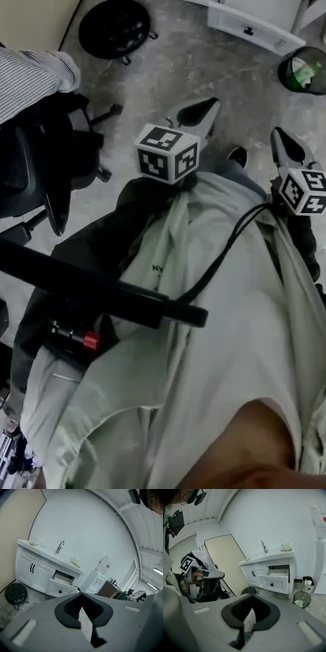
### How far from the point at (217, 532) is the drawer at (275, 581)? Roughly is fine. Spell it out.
ninety-seven inches

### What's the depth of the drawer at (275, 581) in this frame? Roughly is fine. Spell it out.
fifteen inches

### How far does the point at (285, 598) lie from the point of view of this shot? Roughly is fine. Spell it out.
twenty-three inches

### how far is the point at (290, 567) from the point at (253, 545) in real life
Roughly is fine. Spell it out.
thirty-nine inches

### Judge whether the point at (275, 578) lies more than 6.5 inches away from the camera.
yes

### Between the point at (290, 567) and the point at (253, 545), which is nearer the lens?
the point at (290, 567)

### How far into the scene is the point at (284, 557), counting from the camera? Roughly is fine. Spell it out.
fourteen inches

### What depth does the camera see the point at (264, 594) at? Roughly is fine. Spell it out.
thirty-seven inches

